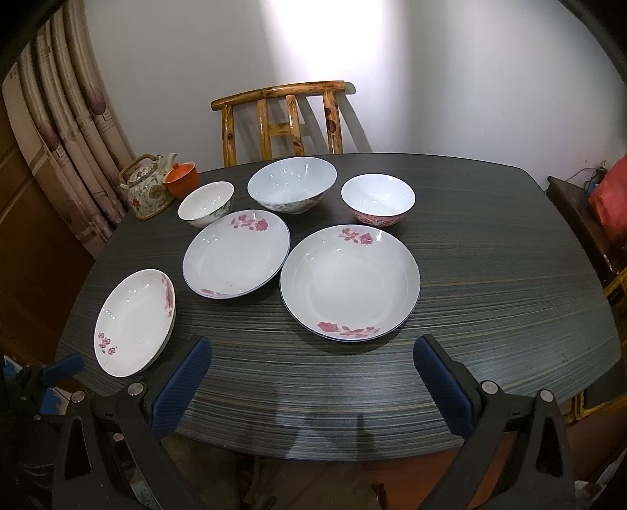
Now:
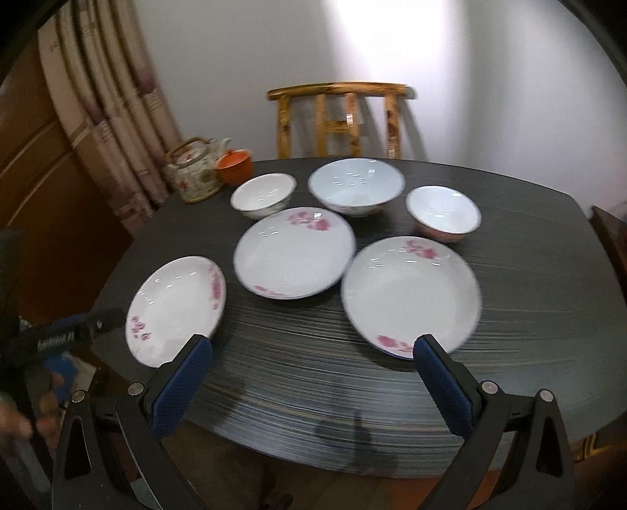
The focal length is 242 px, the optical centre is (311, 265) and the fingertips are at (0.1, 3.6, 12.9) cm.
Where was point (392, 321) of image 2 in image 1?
[332, 307]
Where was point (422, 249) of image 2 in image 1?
[358, 236]
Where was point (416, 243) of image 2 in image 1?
[351, 231]
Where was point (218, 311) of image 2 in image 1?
[172, 318]
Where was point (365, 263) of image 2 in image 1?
[303, 255]
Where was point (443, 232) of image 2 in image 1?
[378, 216]
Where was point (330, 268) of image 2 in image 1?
[269, 265]
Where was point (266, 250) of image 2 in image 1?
[211, 255]
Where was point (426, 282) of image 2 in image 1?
[364, 266]
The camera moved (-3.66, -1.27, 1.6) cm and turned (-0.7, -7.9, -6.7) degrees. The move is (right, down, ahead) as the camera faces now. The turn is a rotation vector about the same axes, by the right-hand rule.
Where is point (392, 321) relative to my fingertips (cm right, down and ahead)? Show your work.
Same point in image 1: (332, 307)
Lens distortion: too large to triangulate
Depth by eye ≈ 27.2 cm
Right of the camera ≈ 9.6 cm
Down from the camera ≈ 6.6 cm
From the fingertips = (right, down, depth) - fingertips = (9.6, 6.6, 27.2) - (0.1, 3.6, 12.9) = (9.5, 3.0, 14.3) cm
Between the fingers? no
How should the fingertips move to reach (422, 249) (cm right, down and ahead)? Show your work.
Same point in image 1: (358, 236)
Lens distortion: too large to triangulate
Depth by eye ≈ 31.0 cm
Right of the camera ≈ 15.3 cm
Down from the camera ≈ -2.2 cm
From the fingertips = (right, down, depth) - fingertips = (15.3, -2.2, 31.0) - (0.1, 3.6, 12.9) = (15.2, -5.8, 18.1) cm
Between the fingers? no
